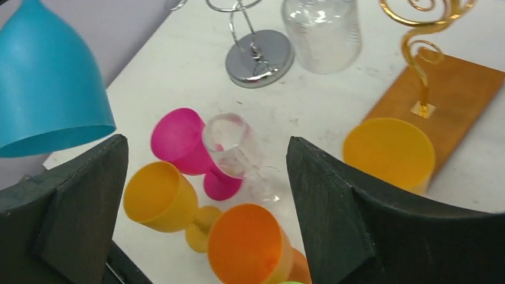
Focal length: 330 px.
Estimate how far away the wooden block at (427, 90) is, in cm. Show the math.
Physical span ≈ 12.4 cm
Endpoints: (403, 71), (472, 124)
Span in pixels = √((472 - 403)² + (124 - 71)²) = 87 px
Distance = focal length × physical span / span in pixels = 330 × 12.4 / 87 = 47.0 cm
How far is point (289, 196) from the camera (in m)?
0.516
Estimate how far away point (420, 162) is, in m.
0.318
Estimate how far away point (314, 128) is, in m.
0.566
